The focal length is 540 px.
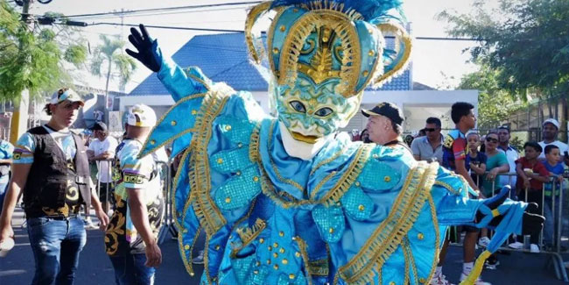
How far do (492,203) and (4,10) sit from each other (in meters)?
9.77

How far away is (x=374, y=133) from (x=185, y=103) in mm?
2104

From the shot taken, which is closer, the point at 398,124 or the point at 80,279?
the point at 398,124

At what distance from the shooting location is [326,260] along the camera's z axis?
236cm

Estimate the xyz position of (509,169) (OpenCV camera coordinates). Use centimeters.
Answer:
(265, 32, 631)

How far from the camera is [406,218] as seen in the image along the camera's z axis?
2172mm

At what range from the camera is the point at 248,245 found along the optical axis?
7.69ft

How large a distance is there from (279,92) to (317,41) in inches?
10.2

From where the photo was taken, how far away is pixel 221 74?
2102 centimetres

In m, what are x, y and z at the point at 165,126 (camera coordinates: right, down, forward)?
(-0.55, -0.07, 2.47)

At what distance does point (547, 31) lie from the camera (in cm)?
1200

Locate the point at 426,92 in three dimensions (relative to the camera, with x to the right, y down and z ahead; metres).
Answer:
(4.54, -1.59, 17.08)

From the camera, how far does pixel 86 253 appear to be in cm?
670

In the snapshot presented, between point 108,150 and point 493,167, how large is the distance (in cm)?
572

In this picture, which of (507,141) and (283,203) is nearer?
(283,203)

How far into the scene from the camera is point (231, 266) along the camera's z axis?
94.0 inches

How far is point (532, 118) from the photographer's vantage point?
2458cm

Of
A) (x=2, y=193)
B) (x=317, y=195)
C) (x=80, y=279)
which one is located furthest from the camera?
(x=2, y=193)

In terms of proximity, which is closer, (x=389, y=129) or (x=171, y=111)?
(x=171, y=111)

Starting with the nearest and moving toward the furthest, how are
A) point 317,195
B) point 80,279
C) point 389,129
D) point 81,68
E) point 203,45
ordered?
point 317,195
point 389,129
point 80,279
point 81,68
point 203,45

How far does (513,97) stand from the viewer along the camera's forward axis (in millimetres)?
14516

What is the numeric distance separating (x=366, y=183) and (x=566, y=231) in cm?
760

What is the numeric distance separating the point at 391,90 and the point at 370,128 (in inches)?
551
